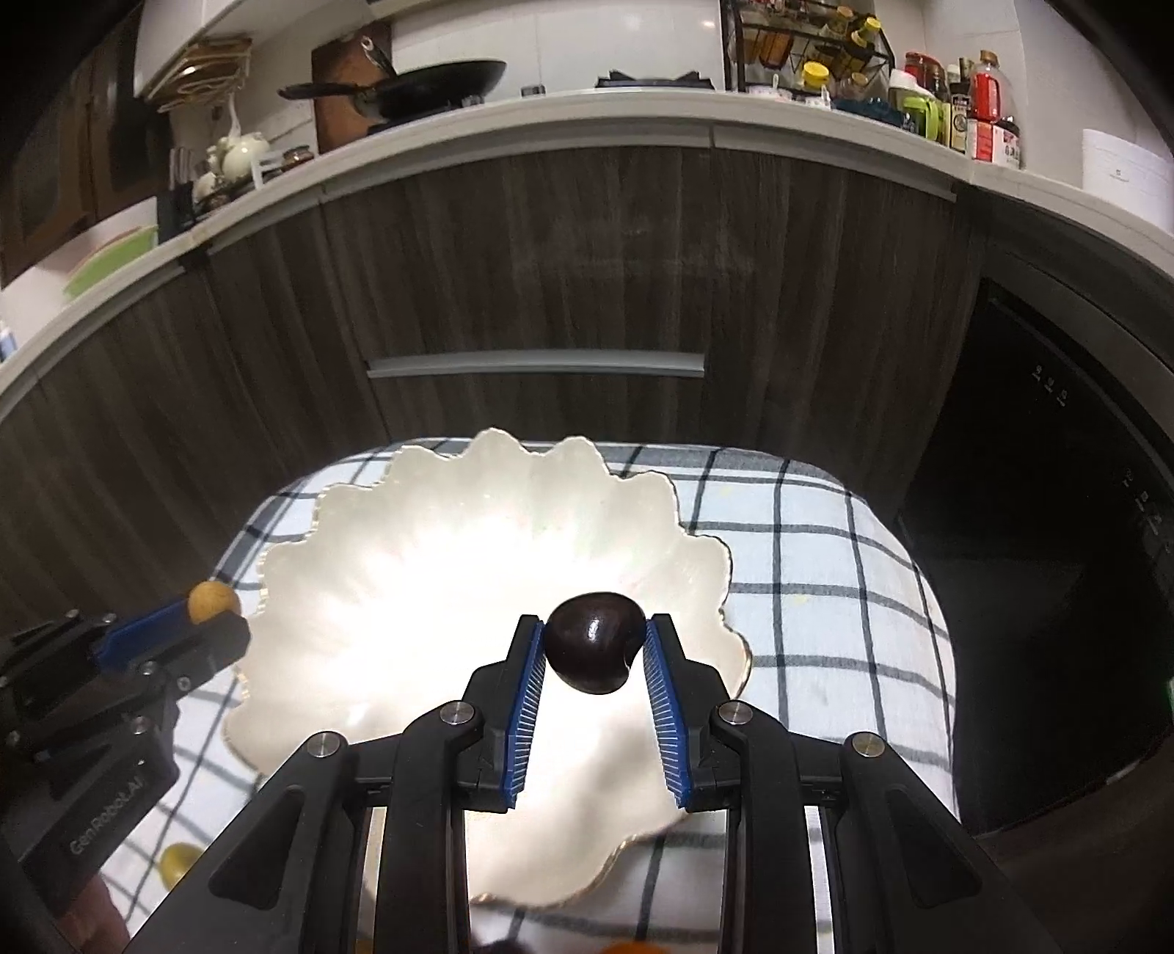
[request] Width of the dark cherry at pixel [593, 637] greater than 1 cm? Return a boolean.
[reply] true
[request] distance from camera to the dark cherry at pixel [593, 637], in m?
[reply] Somewhere near 0.105 m.
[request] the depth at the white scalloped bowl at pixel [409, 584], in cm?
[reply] Looks like 28.8 cm.
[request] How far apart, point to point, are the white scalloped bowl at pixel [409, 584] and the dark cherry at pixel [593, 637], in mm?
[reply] Straight line: 223 mm.
